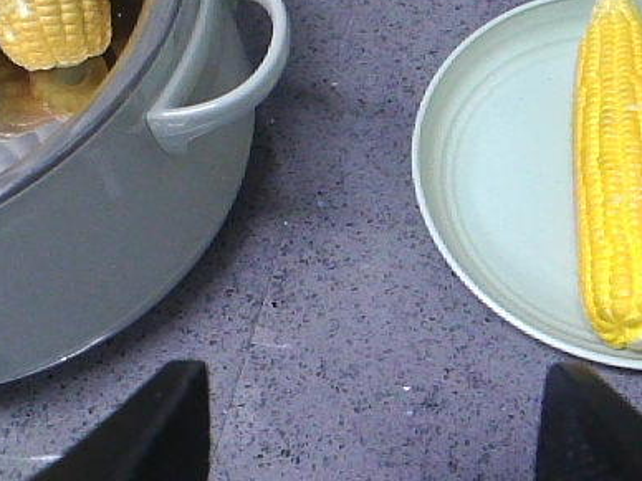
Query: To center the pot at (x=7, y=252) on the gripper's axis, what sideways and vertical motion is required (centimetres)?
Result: Left 12.0 cm; down 3.5 cm.
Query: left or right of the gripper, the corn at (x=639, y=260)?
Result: Right.
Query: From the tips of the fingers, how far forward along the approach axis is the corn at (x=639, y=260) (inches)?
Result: 7.5 in.
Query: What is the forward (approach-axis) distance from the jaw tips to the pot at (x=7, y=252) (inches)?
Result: 5.6 in.
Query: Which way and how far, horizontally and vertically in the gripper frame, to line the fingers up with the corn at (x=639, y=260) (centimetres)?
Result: Right 10.2 cm; down 6.0 cm.
